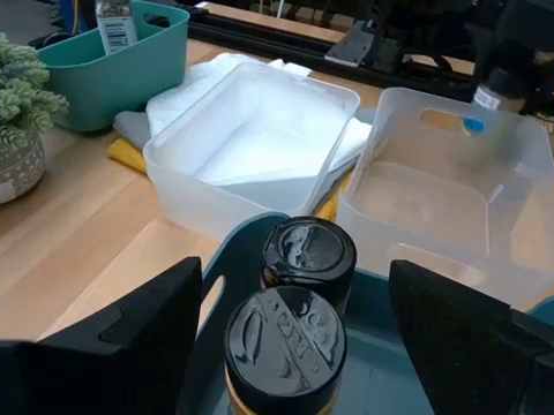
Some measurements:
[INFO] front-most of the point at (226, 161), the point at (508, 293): The point at (508, 293)
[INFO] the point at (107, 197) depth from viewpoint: 34cm
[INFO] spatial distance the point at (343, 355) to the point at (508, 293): 15cm
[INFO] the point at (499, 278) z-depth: 22cm
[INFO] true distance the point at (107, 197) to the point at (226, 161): 12cm
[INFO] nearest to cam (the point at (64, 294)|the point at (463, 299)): The point at (463, 299)
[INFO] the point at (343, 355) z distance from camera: 13cm
